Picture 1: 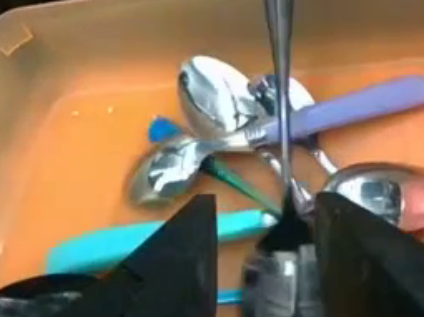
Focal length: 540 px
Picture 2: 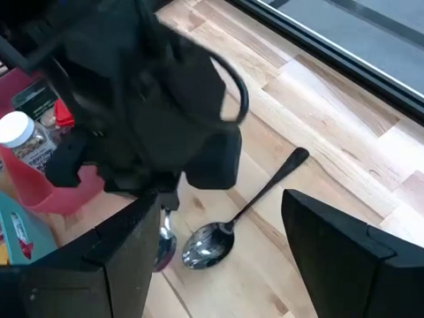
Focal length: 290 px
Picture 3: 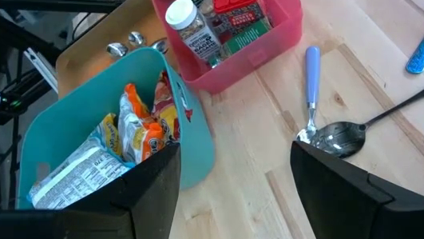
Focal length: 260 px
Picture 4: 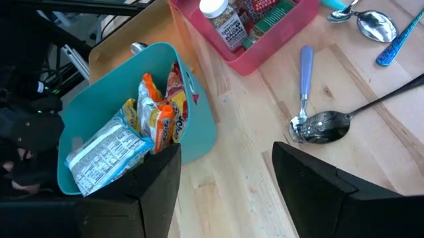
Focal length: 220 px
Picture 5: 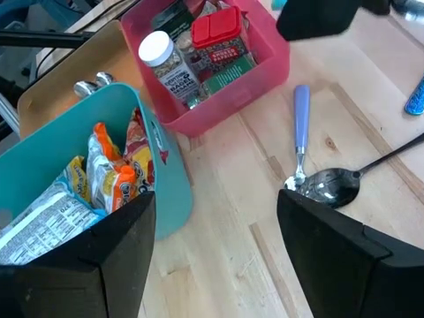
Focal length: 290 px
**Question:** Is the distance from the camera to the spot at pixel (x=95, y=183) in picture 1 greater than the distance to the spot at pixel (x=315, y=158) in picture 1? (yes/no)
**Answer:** Yes.

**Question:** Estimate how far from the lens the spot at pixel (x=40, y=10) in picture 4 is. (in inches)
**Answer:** Close to 19.2 in.

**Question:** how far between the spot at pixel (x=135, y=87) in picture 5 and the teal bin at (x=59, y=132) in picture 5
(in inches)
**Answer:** My estimate is 6.4 in.

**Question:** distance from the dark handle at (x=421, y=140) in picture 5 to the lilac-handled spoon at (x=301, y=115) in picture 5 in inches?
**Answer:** Estimated: 4.9 in.

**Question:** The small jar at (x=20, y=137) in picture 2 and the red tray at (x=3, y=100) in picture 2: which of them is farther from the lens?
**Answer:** I think the red tray.

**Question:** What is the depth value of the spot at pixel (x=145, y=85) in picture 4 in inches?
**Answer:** Depth: 14.6 in.

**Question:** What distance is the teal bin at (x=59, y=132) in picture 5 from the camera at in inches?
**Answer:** I'd say 15.4 in.

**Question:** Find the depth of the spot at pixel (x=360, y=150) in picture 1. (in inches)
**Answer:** Approximately 10.1 in.

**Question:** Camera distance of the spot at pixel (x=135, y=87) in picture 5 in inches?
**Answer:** Maybe 19.8 in.

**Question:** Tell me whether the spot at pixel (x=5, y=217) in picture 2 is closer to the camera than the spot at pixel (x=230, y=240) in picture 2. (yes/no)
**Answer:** Yes.

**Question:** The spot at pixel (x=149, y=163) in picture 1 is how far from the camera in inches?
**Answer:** Approximately 11.2 in.

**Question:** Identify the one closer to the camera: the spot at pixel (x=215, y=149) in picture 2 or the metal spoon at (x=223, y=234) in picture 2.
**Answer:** Looks like the spot at pixel (x=215, y=149) in picture 2.

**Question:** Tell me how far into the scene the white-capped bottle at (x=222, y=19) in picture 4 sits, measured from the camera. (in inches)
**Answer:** I'd say 13.4 in.

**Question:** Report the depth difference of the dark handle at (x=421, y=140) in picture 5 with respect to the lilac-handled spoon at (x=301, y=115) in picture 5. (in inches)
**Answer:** Around -2.1 in, I think.

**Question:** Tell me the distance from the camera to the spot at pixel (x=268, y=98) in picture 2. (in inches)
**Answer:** Its depth is about 16.8 in.

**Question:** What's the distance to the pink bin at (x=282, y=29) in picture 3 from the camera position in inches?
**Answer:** Its depth is about 13.4 in.

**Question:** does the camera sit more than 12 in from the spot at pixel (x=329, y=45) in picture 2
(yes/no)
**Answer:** Yes.

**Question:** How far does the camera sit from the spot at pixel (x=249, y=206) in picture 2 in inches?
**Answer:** About 14.0 in.

